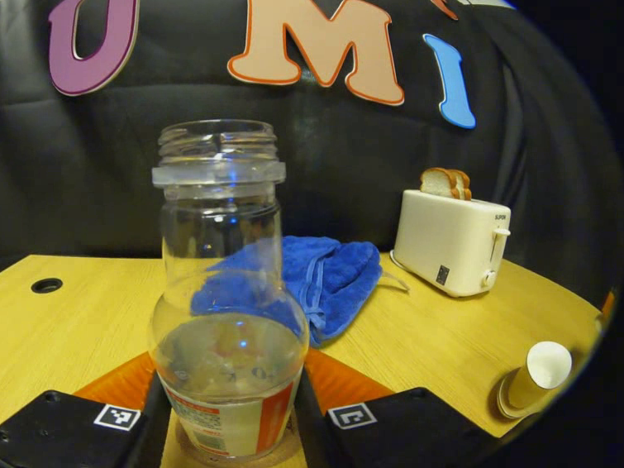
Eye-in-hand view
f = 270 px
Which is at a greater distance from the camera, pixel (64, 134) or pixel (205, 390)?
a) pixel (205, 390)
b) pixel (64, 134)
Answer: b
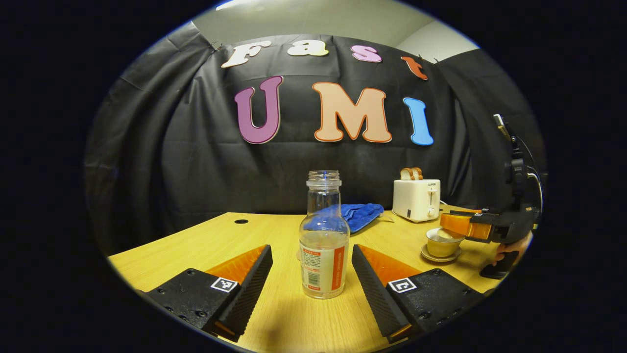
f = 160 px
Which is at a greater distance from the camera, pixel (304, 295) or pixel (348, 140)?
a) pixel (304, 295)
b) pixel (348, 140)
Answer: b
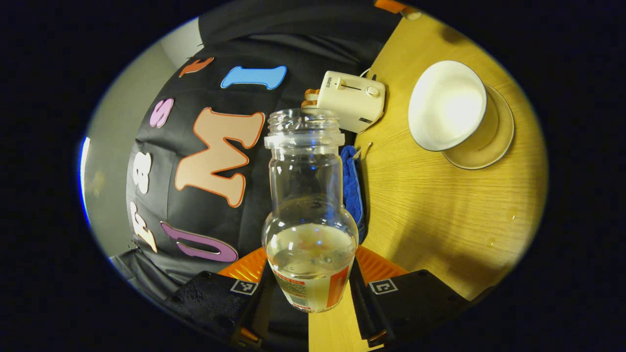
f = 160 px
Which is at a greater distance from the camera, pixel (192, 163) or pixel (300, 288)?
a) pixel (300, 288)
b) pixel (192, 163)
Answer: b
